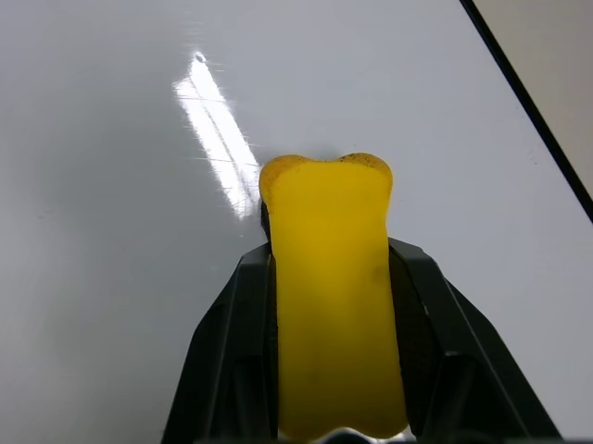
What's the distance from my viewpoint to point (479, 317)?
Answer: 6.7 centimeters
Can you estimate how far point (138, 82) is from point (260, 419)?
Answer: 10.3 centimeters
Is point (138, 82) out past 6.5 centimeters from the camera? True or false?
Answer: true
